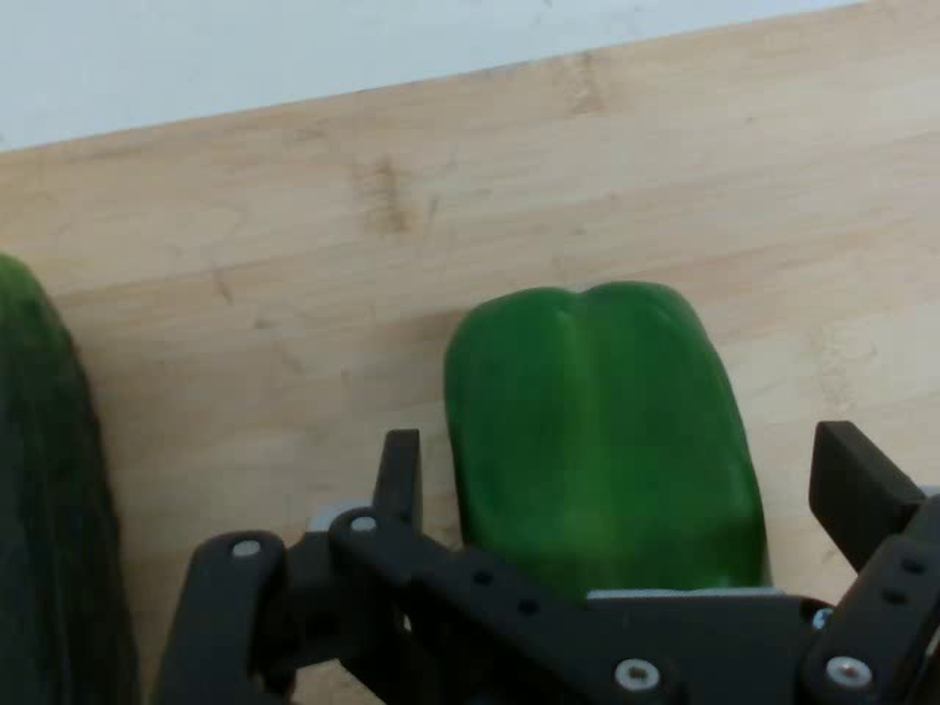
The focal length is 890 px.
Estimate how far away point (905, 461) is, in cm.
22.8
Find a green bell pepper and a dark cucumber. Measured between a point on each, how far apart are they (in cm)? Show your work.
Green bell pepper: pixel (602, 458), depth ≈ 16.8 cm
Dark cucumber: pixel (66, 632), depth ≈ 18.3 cm
Difference across the image ≈ 11.4 cm
Depth difference = 18.3 - 16.8 = 1.5 cm
Total distance = √(difference across the image² + depth difference²) = √(11.4² + 1.5²) = 11.5 cm
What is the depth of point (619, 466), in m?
0.167
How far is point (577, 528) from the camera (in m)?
0.164
